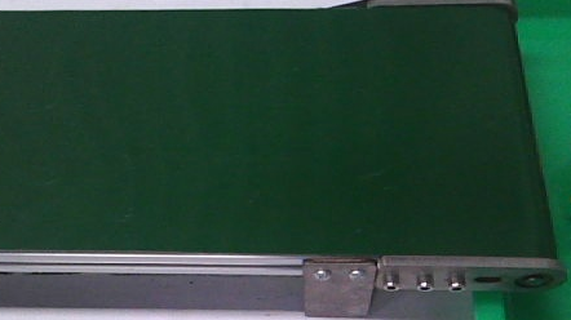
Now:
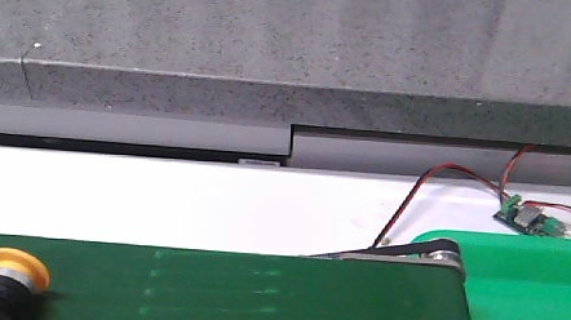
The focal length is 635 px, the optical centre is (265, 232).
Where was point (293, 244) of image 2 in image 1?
out of view
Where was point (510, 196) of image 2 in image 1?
out of view
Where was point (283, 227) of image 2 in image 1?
out of view
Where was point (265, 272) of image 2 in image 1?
[280, 32]
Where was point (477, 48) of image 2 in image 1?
out of view
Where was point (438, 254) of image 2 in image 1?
out of view
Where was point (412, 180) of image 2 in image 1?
out of view
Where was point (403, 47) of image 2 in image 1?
out of view
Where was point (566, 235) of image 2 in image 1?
out of view
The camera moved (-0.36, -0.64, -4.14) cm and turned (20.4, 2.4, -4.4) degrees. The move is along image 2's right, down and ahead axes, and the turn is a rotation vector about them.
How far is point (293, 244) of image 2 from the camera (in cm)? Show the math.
In image 1: out of view, so can't triangulate
Estimated depth ≈ 51.7 cm
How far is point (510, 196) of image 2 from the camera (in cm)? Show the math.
In image 1: out of view, so can't triangulate
Estimated depth ≈ 57.0 cm
